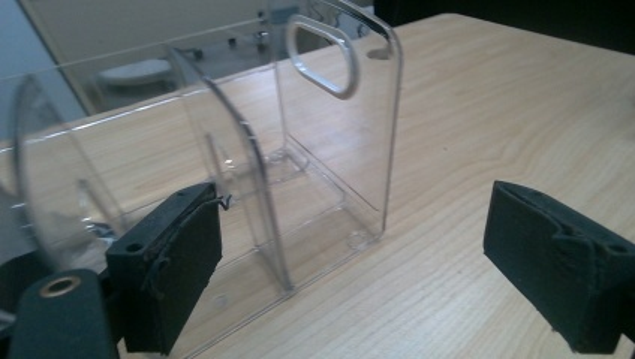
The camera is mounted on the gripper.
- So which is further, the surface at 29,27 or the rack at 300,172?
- The surface at 29,27
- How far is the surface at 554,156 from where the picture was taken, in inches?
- 11.7 in
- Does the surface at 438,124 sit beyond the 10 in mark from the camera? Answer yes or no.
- Yes
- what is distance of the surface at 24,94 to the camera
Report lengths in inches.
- 6.4 in
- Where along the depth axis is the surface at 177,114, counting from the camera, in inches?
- 15.6 in
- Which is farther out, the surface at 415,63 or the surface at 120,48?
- The surface at 120,48
